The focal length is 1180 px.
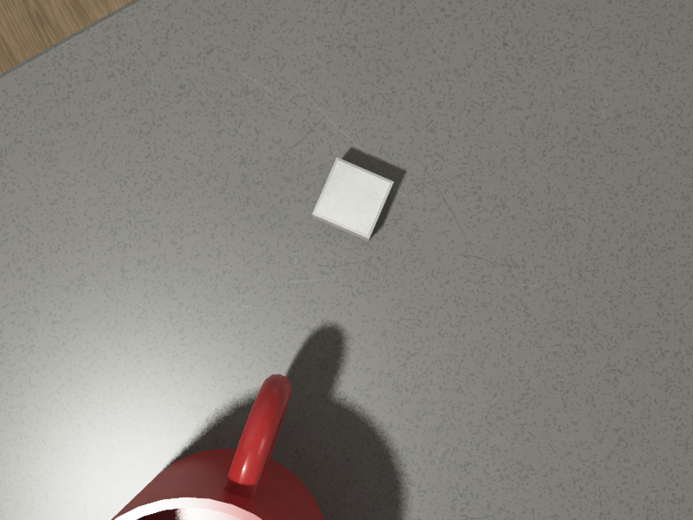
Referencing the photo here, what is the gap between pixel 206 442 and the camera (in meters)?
0.460

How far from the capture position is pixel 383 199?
0.440m

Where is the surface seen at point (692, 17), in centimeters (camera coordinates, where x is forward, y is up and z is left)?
(46.5, 9.6, -13.7)

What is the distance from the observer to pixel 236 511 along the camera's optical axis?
34.9 centimetres

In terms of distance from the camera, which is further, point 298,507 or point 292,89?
point 292,89

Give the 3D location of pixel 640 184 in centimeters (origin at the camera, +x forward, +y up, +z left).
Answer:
(46.3, 3.0, -11.6)

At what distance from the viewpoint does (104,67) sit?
1.524ft

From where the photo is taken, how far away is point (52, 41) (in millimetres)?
1243

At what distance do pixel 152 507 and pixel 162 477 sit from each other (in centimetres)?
6.9

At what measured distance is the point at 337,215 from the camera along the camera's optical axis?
440 mm

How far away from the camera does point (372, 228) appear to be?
440mm

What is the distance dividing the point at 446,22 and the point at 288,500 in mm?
195

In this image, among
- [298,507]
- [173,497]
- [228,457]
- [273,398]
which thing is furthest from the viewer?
[228,457]

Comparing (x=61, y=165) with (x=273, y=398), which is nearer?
(x=273, y=398)

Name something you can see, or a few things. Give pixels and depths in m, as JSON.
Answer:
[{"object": "block", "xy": [352, 198], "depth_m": 0.440}]

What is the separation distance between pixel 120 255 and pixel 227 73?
0.272ft

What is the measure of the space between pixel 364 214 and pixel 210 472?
111 mm

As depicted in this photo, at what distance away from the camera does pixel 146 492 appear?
385 mm
